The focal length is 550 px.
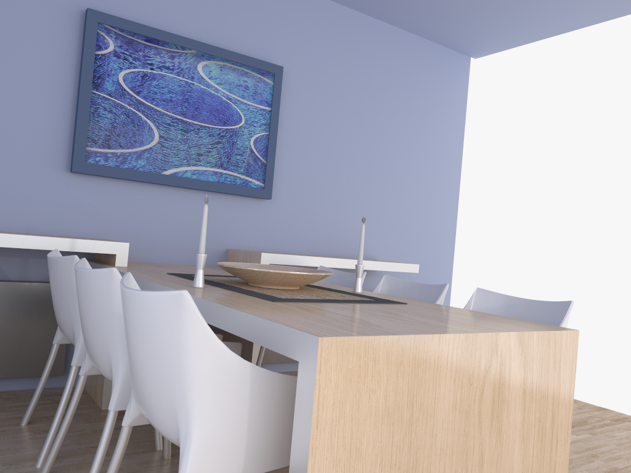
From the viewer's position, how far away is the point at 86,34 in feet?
9.79

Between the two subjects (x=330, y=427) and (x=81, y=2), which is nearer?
(x=330, y=427)

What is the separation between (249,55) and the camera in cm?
362

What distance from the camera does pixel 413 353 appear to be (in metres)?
1.31

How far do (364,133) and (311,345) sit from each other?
3.22 m

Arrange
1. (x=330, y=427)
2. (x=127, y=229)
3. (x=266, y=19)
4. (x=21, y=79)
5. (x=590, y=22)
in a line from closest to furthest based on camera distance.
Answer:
(x=330, y=427) → (x=21, y=79) → (x=127, y=229) → (x=266, y=19) → (x=590, y=22)

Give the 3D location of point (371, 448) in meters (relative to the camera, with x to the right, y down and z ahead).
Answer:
(0.13, 0.49, 1.25)

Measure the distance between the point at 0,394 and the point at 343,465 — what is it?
2358mm

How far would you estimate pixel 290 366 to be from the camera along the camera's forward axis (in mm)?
3895

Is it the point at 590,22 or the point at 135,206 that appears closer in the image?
the point at 135,206

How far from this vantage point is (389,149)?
14.3 feet

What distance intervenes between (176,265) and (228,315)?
1.82m

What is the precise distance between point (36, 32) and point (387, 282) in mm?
2283

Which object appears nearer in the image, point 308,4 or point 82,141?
point 82,141

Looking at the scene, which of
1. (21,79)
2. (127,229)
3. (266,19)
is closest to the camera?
(21,79)

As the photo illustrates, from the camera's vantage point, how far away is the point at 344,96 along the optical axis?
4074 millimetres

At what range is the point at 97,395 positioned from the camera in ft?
9.22

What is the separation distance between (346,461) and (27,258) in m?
2.38

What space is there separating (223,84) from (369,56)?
1310 mm

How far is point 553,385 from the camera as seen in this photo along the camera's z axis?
64.9 inches

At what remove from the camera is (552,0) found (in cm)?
368

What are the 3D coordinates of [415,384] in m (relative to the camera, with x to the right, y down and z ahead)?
(0.24, 0.36, 1.32)

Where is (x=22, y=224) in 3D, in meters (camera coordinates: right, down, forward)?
(-1.56, -0.06, 2.91)
